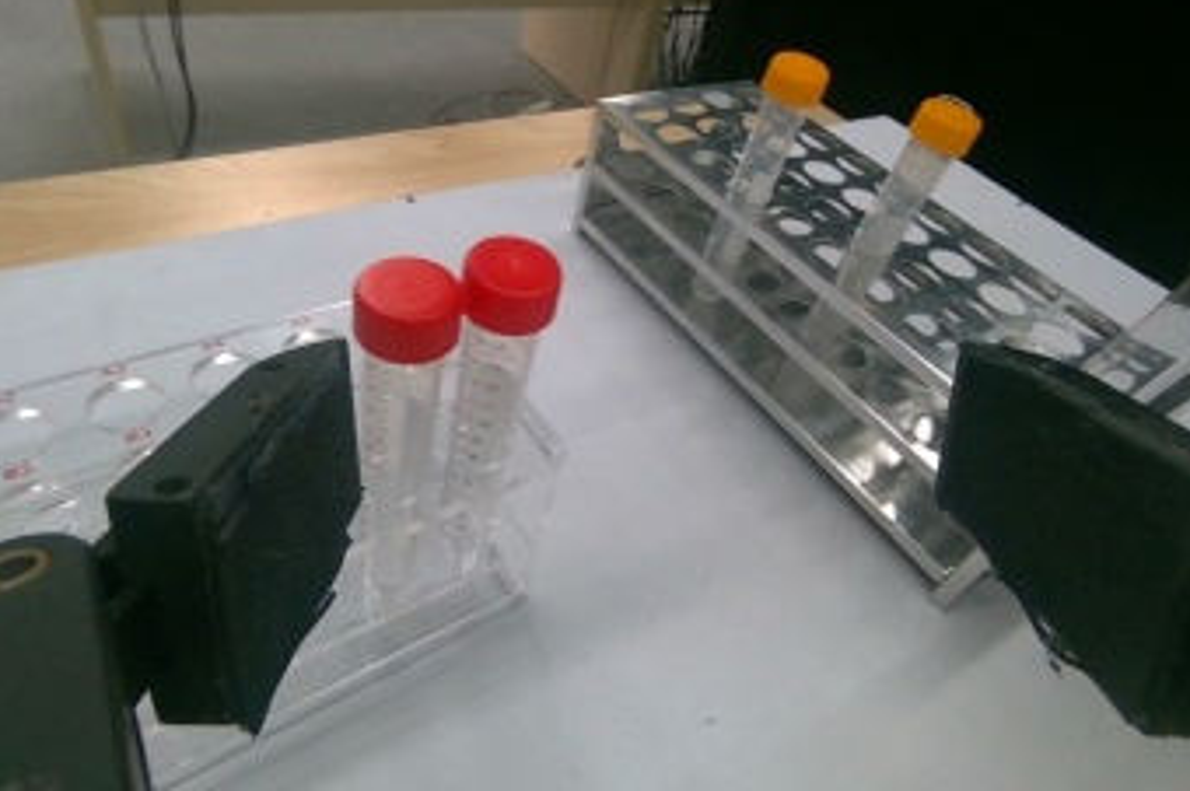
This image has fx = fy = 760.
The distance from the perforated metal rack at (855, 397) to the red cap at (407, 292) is 0.189 metres.
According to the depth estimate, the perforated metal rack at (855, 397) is 0.275 metres from the camera.
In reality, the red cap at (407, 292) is 0.019 metres wide.
